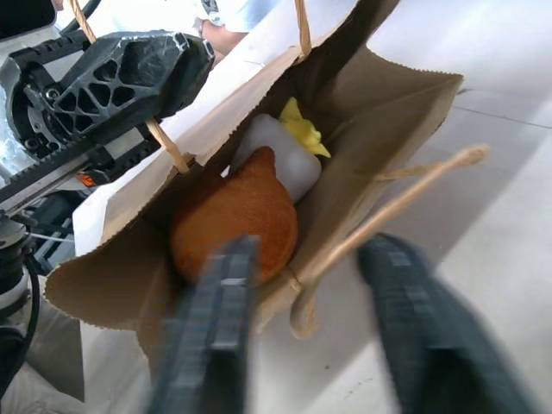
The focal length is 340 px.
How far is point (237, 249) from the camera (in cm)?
8.1
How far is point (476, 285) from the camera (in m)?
0.166
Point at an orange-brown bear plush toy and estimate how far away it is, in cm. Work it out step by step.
Position in the image: (250, 203)
Endpoints: (172, 250), (292, 203)
Apparent size = √((292 - 172)² + (250 - 203)²) = 129 px
Actual size ≈ 6.4 cm
Distance from the camera = focal length · actual size / apparent size = 340 · 6.4 / 129 = 16.9 cm
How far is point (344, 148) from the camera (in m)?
0.206
